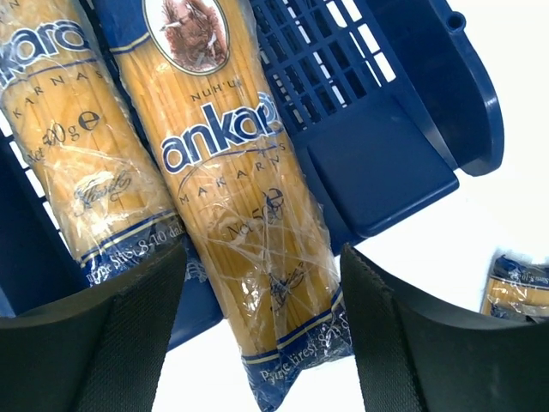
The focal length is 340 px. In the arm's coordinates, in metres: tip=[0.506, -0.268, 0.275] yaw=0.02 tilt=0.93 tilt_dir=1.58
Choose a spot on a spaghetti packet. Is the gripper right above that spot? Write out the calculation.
Spaghetti packet: at (232, 190)
Spot straight below the gripper: (261, 246)
Gap right in the picture ≈ -0.013 m
Gap up in the picture ≈ 0.025 m
Picture right, in the arm's axes = (cos(yaw), sin(yaw)) = (cos(0.02), sin(0.02)) = (1.000, 0.020)
Picture up, in the arm's axes = (-sin(yaw), cos(yaw)) = (-0.020, 1.000)
Move = gap right × picture right + gap up × picture up = -0.013 × (1.000, 0.020) + 0.025 × (-0.020, 1.000) = (-0.013, 0.025) m
New position = tip + move = (0.506, -0.268) + (-0.013, 0.025) = (0.493, -0.243) m
Distance to move = √((-0.013)² + 0.025²) = 0.028 m
Lined up (within 0.02 m)? 0.028 ≥ 0.02, so no
